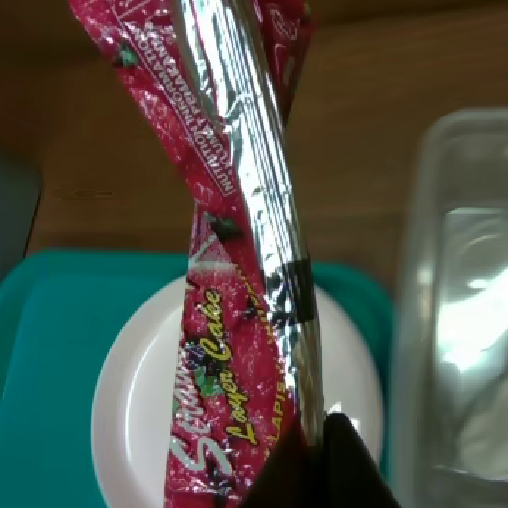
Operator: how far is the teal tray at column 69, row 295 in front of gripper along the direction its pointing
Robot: 23.1 cm
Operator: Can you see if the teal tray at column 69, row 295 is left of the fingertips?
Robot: yes
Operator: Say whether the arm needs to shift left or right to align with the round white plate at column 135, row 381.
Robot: left
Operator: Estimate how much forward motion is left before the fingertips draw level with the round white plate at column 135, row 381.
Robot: 17.4 cm
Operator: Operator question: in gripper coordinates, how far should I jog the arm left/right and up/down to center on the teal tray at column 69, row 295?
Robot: 18.3 cm left, then 9.4 cm down
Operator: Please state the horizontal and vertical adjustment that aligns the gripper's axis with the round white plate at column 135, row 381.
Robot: 11.9 cm left, then 12.6 cm down
